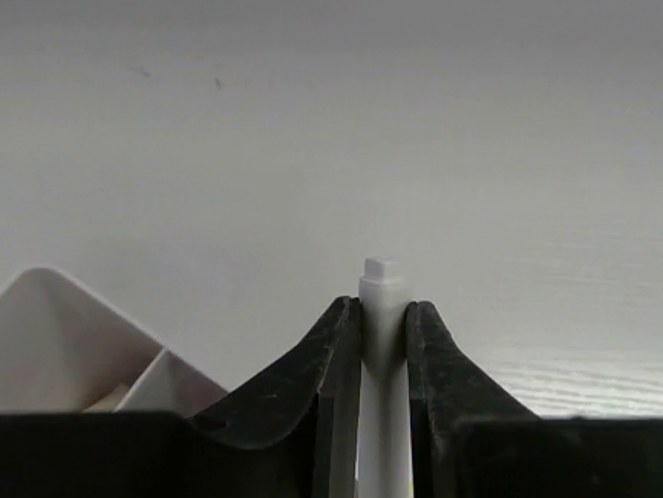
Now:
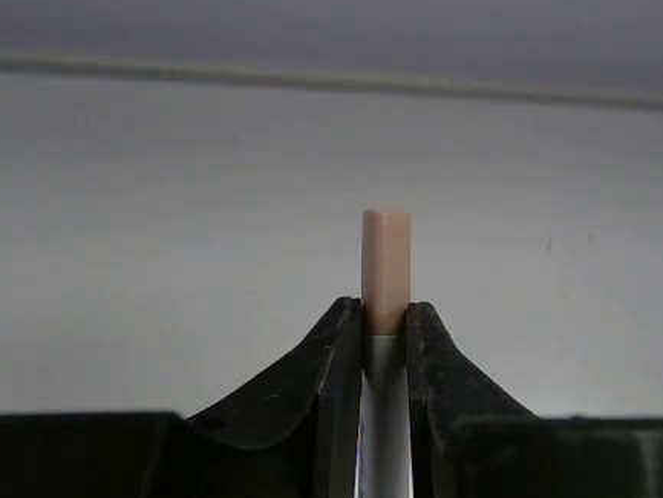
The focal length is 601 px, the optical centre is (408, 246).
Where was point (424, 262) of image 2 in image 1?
out of view
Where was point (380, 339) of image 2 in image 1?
moved
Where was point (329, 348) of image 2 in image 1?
on the gripper
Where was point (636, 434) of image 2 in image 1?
on the gripper
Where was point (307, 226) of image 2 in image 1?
[598, 154]
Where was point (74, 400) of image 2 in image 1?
hidden
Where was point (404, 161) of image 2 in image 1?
out of view
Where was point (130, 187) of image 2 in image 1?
[398, 91]
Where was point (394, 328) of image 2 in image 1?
moved
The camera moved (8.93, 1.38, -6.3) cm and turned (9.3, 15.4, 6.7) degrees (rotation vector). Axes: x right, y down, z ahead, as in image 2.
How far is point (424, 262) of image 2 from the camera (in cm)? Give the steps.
In image 1: out of view, so can't triangulate
Estimated depth ~ 46.7 cm
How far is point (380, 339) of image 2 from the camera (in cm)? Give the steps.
In image 1: it moved, so can't triangulate
Estimated depth ~ 13.0 cm
